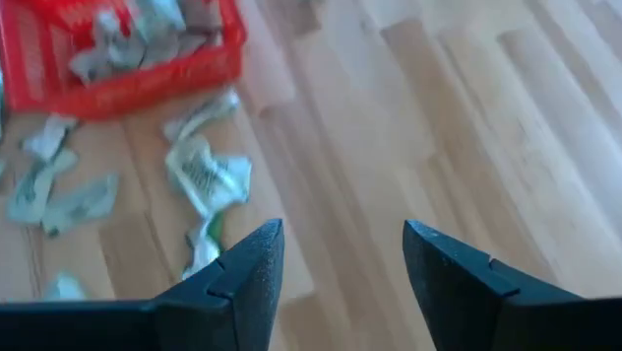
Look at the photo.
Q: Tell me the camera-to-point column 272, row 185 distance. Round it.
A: 24 cm
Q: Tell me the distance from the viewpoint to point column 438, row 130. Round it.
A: 25 cm
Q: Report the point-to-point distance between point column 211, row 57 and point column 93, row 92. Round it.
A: 8 cm
